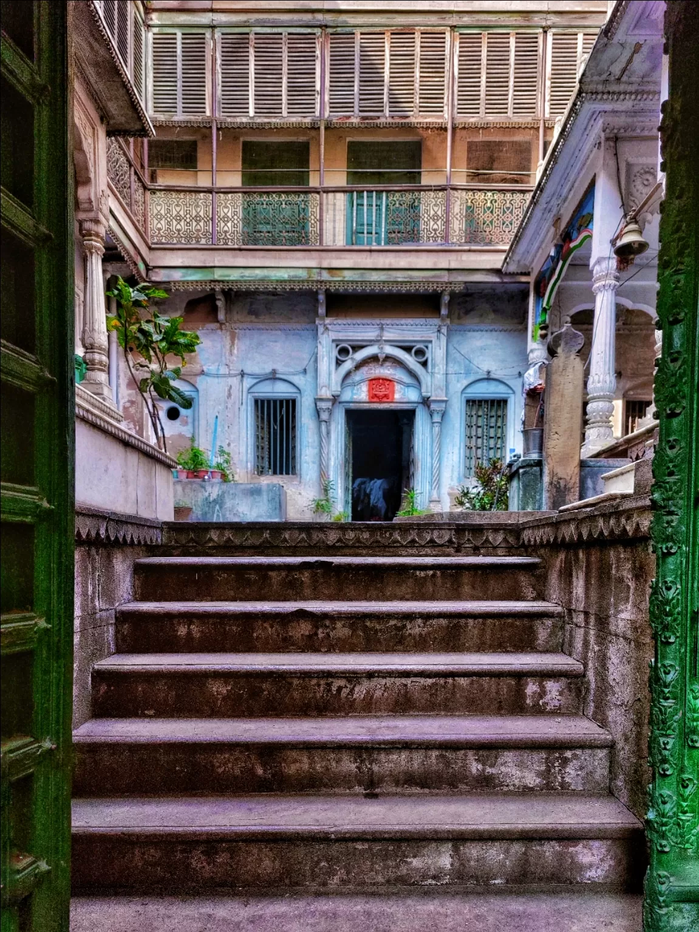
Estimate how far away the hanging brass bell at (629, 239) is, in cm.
466.4
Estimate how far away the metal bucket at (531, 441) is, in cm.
538.7
